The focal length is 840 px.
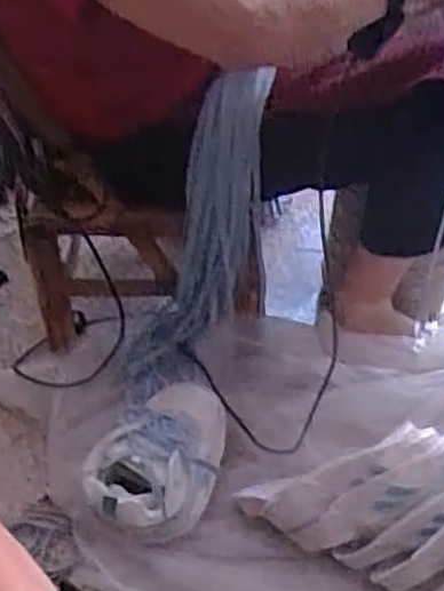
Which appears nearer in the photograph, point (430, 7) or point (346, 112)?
point (430, 7)

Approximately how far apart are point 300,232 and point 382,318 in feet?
0.90

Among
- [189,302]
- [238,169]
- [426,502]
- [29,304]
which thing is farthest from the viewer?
[29,304]

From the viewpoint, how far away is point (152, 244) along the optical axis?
1057 mm

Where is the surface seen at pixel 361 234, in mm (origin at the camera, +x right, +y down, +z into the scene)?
(188, -81, 1144)

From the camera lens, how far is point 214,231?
1023 mm

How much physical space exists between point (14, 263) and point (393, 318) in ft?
1.84

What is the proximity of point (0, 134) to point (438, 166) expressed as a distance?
51.6 cm

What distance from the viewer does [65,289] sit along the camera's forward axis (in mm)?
1103

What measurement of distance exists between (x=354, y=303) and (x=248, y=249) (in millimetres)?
173

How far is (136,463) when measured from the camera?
2.957 ft

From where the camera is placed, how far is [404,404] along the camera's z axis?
3.533ft

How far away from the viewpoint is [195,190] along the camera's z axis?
1008 mm

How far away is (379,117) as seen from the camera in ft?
3.25

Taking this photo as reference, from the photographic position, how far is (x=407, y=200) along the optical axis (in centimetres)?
108.5

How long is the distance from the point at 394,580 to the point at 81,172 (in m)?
0.59

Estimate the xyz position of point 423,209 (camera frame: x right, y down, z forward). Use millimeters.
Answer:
(260, -110, 1087)

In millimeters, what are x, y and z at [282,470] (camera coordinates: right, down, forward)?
(74, 216, 1020)

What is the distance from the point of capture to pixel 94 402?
1.08 meters

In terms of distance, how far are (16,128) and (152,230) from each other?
18.9cm

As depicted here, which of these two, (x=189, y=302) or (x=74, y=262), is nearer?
(x=189, y=302)

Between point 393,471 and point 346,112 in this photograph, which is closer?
point 393,471

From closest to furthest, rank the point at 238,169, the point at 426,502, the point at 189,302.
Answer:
the point at 426,502 → the point at 238,169 → the point at 189,302
